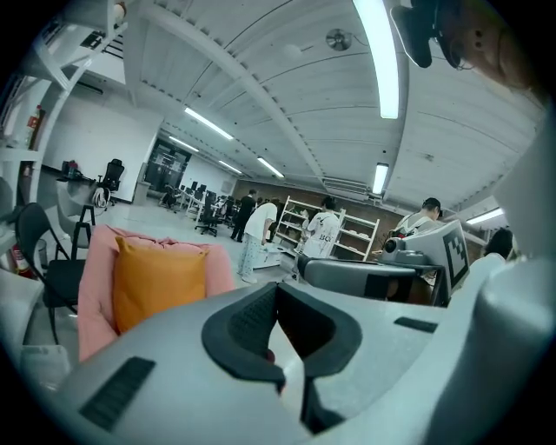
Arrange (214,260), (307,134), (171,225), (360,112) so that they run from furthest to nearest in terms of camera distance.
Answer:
(171,225) > (307,134) > (360,112) > (214,260)

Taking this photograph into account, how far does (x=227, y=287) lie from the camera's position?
0.576 metres

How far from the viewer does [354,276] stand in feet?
0.312

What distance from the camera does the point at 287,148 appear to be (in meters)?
3.232

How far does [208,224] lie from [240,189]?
2.704 metres

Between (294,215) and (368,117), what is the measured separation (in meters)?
3.767

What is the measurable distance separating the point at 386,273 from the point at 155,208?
17.381ft

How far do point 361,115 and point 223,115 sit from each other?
2.815 meters

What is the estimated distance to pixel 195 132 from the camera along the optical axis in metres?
3.585

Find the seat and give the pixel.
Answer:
[95, 295]

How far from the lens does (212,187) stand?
16.324ft

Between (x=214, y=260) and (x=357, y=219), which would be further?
(x=357, y=219)

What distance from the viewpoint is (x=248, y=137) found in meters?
3.263

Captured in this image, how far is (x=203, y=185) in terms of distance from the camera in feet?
13.093

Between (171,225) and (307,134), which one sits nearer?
(307,134)

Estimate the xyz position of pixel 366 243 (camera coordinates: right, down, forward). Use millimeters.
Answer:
(2621, 692, 3403)

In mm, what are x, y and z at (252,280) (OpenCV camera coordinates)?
(-416, 1012, 2078)

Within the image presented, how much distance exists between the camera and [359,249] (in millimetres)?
3469
